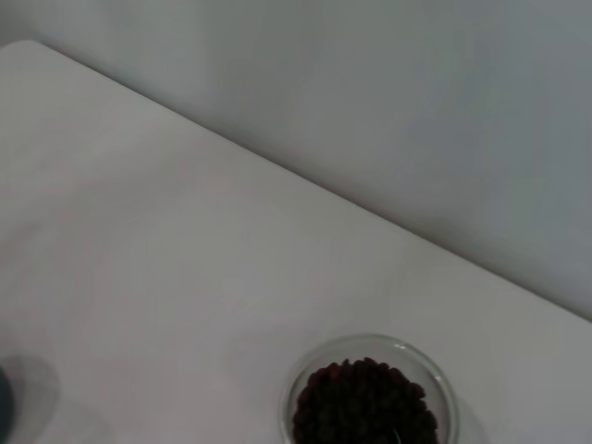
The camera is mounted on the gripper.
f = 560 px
farther-by point (251,191) vs point (311,295): 3.4 inches
point (175,389) z-depth: 14.4 inches
depth of point (55,131): 23.3 inches
